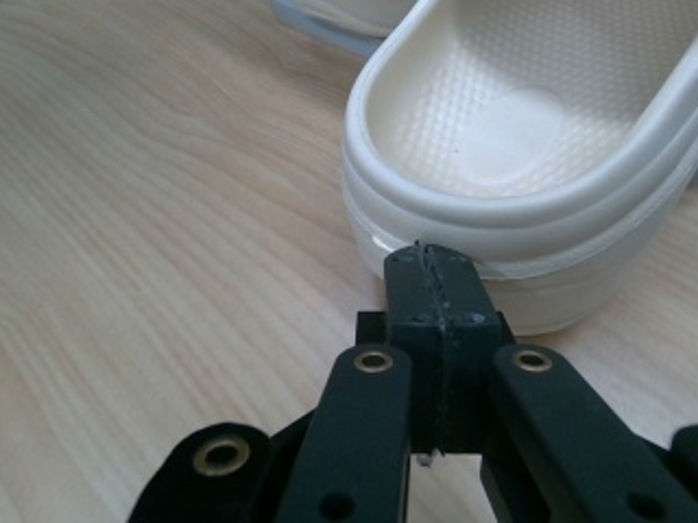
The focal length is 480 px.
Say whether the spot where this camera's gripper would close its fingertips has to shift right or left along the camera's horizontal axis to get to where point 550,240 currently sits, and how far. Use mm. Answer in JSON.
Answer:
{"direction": "right", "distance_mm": 22}

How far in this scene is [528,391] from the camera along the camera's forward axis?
64 millimetres

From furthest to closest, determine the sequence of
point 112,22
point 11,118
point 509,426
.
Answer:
point 112,22 → point 11,118 → point 509,426

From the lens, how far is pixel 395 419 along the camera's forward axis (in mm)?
59

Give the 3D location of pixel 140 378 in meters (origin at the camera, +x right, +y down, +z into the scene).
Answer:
(-0.071, 0.040, 0.168)

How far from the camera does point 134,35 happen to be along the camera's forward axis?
282 millimetres

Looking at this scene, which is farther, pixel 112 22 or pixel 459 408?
pixel 112 22

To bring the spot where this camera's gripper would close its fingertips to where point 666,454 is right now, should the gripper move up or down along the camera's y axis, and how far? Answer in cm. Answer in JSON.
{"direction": "down", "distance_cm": 1.7}

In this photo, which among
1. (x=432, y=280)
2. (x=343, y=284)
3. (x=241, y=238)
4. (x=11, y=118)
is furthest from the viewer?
(x=11, y=118)

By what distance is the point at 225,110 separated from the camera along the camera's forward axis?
231 mm

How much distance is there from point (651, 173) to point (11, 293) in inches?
8.96

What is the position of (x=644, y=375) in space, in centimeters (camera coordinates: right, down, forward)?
(8.5, 3.3, 13.0)

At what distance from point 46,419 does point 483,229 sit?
0.162 meters

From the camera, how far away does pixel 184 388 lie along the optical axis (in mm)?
162

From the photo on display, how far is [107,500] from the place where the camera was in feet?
0.490

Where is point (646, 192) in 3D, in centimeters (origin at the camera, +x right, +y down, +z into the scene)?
(6.0, -1.4, 9.0)

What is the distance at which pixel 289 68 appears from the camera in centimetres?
23.6

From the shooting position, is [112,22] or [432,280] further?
[112,22]

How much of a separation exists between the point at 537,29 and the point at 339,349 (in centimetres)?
11.5

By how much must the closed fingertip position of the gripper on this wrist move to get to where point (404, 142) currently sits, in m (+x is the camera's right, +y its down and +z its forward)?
(-0.003, -0.037, 0.008)

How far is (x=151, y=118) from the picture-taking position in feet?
0.786

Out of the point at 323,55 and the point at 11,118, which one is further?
the point at 11,118

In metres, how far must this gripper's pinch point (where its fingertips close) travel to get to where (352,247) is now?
0.067

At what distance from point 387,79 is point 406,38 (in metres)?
0.015

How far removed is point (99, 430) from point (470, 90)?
0.160 metres

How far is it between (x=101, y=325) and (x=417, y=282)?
0.467ft

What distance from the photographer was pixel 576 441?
0.054 m
